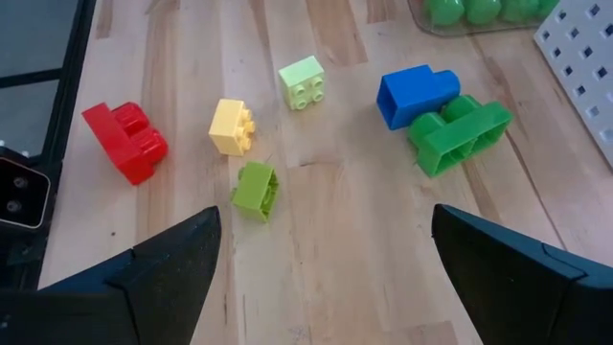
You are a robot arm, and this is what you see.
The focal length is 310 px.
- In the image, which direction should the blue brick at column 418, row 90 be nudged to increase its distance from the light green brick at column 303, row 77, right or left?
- right
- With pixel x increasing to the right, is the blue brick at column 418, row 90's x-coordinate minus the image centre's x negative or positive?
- positive
